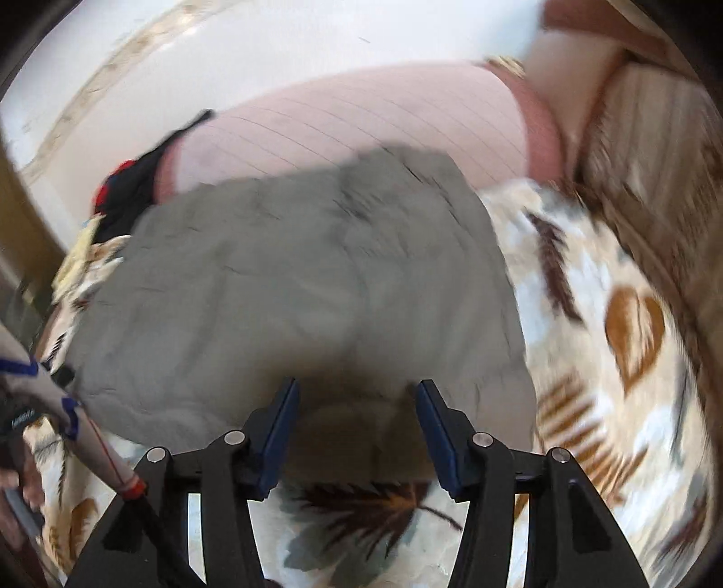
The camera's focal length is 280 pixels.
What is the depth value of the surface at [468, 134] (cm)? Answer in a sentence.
It's 35 cm away.

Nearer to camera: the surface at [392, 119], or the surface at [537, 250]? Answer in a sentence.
The surface at [537, 250] is nearer.

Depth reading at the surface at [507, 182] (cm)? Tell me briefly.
Roughly 39 cm from the viewpoint.

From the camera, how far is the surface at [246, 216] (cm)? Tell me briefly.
Close to 23 cm.

